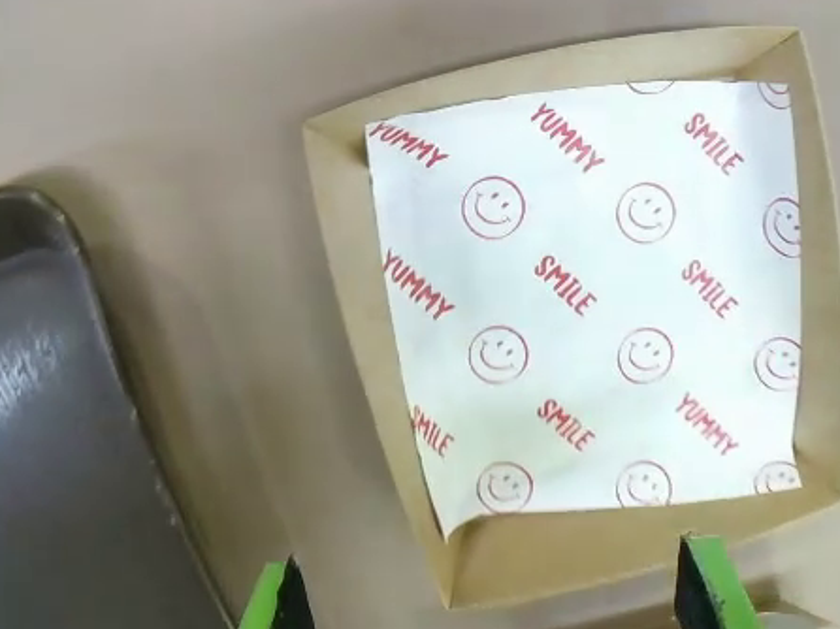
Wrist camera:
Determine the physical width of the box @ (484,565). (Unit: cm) 14 centimetres wide.
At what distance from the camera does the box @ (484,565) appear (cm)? It's 21 centimetres away.
